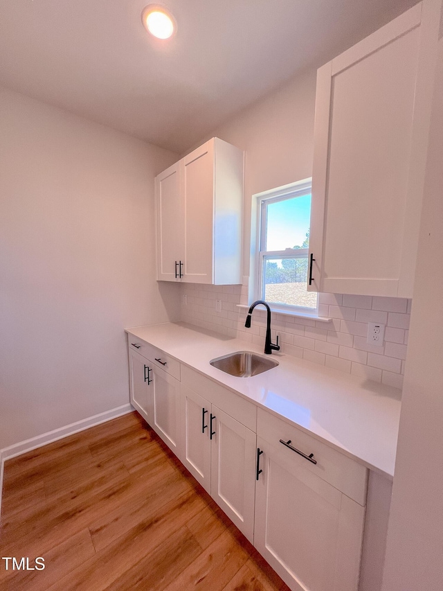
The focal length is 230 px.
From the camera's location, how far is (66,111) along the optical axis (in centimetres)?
185

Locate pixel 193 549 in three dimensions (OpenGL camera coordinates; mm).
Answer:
(-147, -1331, -1209)

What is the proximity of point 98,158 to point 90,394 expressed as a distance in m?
2.15

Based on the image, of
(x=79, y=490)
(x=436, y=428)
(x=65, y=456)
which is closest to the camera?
(x=436, y=428)

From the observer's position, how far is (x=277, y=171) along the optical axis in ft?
5.36

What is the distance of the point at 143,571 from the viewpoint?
1124 millimetres

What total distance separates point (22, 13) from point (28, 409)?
248cm

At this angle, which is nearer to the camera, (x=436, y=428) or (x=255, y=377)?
(x=436, y=428)

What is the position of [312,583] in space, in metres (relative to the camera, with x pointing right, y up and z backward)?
(0.37, -1.16, -0.93)

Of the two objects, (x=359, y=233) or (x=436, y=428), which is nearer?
(x=436, y=428)

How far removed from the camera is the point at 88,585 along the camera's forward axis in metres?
1.07

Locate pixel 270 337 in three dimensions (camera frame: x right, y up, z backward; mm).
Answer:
(364, -311, -1698)

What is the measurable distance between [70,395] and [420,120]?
111 inches

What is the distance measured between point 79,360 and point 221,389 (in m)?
1.52

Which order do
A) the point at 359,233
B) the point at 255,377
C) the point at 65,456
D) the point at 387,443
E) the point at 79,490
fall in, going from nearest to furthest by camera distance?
the point at 387,443, the point at 359,233, the point at 255,377, the point at 79,490, the point at 65,456

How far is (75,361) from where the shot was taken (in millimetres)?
2055

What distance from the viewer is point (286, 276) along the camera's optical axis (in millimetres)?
1740

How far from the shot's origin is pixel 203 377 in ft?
4.49

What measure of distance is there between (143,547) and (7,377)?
4.93 feet

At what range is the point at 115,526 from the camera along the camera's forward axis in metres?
1.32

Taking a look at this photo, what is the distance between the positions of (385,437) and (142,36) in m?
2.21

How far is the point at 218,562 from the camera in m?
1.15

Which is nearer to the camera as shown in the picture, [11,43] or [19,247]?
[11,43]
